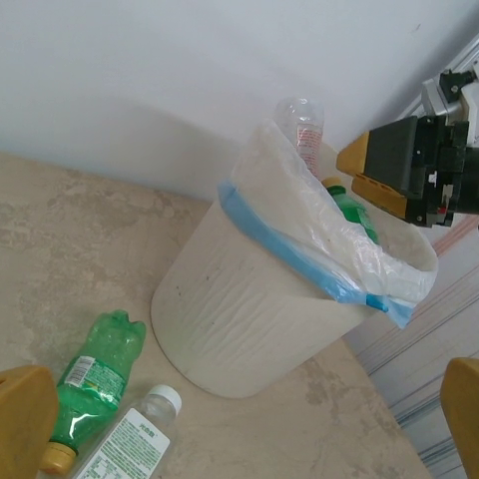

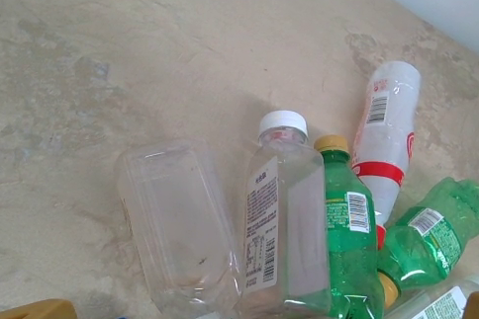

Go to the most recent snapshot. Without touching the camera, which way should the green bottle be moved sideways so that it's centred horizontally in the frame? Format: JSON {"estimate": "left"}
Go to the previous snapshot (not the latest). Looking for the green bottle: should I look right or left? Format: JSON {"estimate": "left"}
